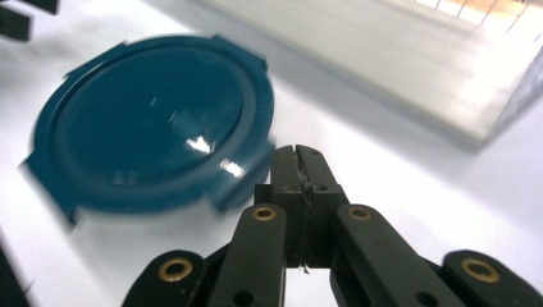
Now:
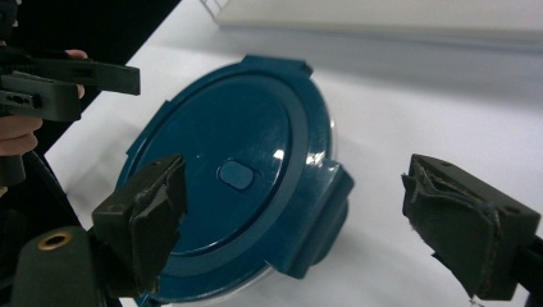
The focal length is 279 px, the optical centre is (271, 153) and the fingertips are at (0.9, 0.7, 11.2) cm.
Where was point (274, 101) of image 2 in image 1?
[234, 82]
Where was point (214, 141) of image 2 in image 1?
[171, 95]
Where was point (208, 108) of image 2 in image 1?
[171, 65]
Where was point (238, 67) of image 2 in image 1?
[207, 42]
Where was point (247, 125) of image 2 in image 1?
[205, 93]
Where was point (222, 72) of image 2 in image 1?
[191, 40]
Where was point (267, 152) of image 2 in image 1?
[217, 119]
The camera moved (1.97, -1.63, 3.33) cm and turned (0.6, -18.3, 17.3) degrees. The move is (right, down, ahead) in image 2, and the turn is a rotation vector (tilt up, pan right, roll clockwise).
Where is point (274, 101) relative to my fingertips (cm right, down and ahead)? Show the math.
In image 1: (234, 82)
Lens distortion: small
With the camera's turn undone = (234, 82) rotated by (-0.6, 18.3, -17.3) degrees = (303, 86)
Parallax in x = 303 − 274 = 29 px
Pixels from centre = 303 − 271 = 32 px
Depth = (focal length × move right − pixels from centre × move ahead) / parallax = (279 × 1.97 − 32 × 3.33) / 29 = (549.63 − 106.56) / 29 = 443.07 / 29 = 15.3 cm
Right of the camera = (x − centre x) × depth / focal length = (274 − 271) × 15.3 / 279 = 0.2 cm
Down from the camera = (y − centre y) × depth / focal length = (101 − 153) × 15.3 / 279 = -2.9 cm
From the fingertips = (right, down, depth) − fingertips = (0.2, -2.9, 15.3) − (0.9, 0.7, 11.2) = (-0.7, -3.6, 4.1) cm
If I closed now, would that point be between the fingertips? no
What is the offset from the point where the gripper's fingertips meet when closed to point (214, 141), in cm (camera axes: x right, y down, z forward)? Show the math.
In image 1: (171, 95)
Lens distortion: small
With the camera's turn undone = (171, 95) rotated by (-0.6, 18.3, -17.3) degrees = (252, 119)
Parallax in x = 252 − 214 = 38 px
Pixels from centre = 252 − 271 = -19 px
Depth = (focal length × move right − pixels from centre × move ahead) / parallax = (279 × 1.97 − (-19) × 3.33) / 38 = (549.63 − (-63.27)) / 38 = 612.9 / 38 = 16.1 cm
Right of the camera = (x − centre x) × depth / focal length = (214 − 271) × 16.1 / 279 = -3.3 cm
Down from the camera = (y − centre y) × depth / focal length = (141 − 153) × 16.1 / 279 = -0.7 cm
From the fingertips = (right, down, depth) − fingertips = (-3.3, -0.7, 16.1) − (0.9, 0.7, 11.2) = (-4.2, -1.4, 4.9) cm
If I closed now, would that point be between the fingertips? no
